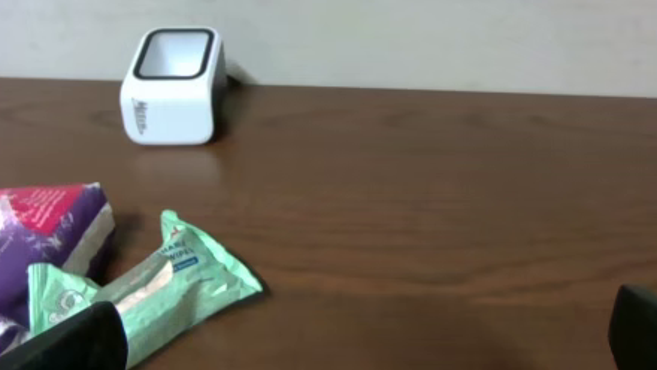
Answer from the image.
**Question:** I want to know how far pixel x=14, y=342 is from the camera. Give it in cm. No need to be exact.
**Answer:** 25

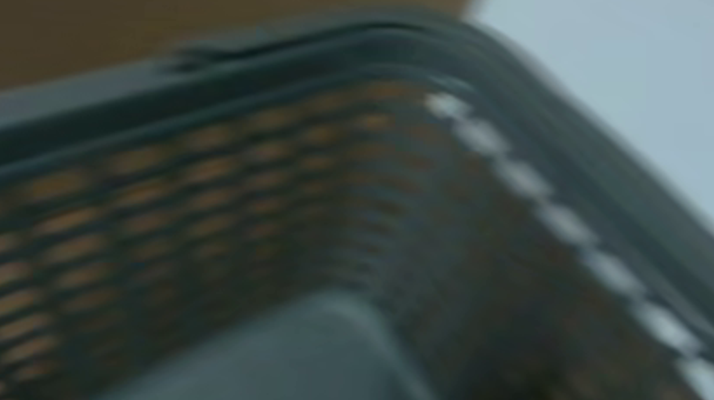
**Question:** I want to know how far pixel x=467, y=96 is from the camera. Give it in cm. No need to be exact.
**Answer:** 33

